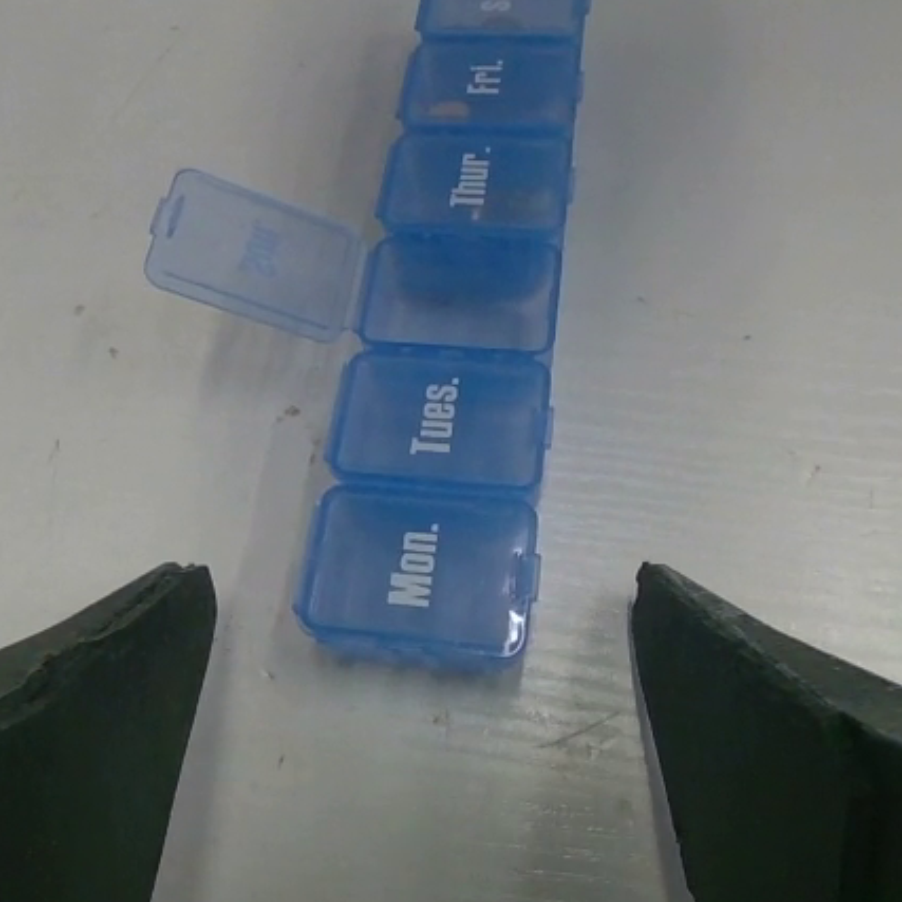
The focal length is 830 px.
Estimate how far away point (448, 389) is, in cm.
15.4
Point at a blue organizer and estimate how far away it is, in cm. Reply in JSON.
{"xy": [465, 85], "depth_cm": 18.5}
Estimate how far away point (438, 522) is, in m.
0.144
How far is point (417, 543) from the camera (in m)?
0.143
